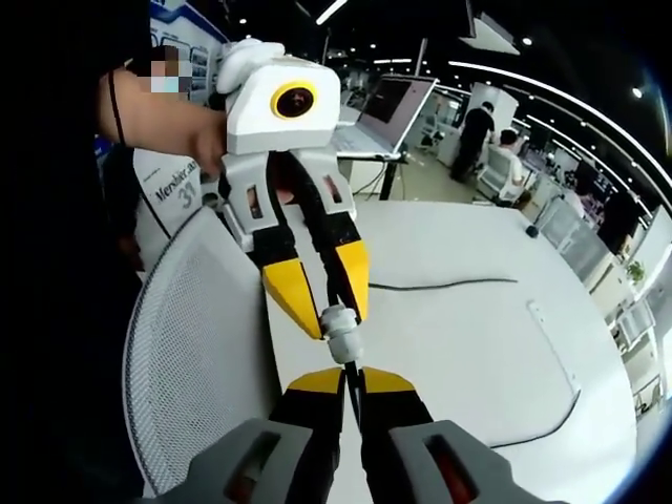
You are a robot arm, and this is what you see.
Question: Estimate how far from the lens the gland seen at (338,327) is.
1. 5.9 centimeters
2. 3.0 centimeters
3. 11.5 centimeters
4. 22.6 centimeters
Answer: 3

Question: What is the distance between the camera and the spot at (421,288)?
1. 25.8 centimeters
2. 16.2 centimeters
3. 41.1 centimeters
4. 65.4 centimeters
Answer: 3

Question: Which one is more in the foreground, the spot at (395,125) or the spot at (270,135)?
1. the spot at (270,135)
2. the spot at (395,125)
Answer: 1

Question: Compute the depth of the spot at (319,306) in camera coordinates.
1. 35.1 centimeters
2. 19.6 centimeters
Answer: 1

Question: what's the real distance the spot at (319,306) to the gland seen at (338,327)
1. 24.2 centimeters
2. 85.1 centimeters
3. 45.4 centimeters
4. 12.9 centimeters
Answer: 1

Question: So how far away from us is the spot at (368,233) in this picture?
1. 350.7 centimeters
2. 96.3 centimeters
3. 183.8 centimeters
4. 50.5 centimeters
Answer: 4

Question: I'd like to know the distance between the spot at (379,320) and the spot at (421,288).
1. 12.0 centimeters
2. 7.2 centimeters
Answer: 1

